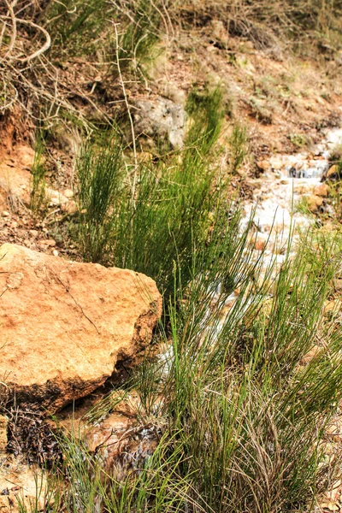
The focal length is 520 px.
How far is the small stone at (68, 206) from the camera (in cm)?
353.1
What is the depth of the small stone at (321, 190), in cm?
449.2
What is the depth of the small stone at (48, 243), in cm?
318.2
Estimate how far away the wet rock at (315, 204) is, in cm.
431.6
